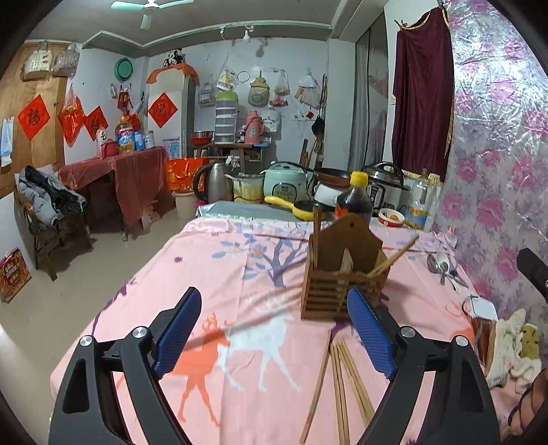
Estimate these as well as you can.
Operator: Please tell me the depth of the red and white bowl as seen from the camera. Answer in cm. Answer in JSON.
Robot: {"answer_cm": 76.9}
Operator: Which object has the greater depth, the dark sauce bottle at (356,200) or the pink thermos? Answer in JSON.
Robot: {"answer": "pink thermos"}
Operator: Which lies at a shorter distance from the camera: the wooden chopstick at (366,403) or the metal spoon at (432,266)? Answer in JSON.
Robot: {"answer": "wooden chopstick"}
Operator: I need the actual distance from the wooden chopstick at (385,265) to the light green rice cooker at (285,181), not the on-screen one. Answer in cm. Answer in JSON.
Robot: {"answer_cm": 72.1}
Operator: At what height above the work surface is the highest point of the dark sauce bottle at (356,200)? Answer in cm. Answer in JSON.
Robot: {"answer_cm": 25.6}
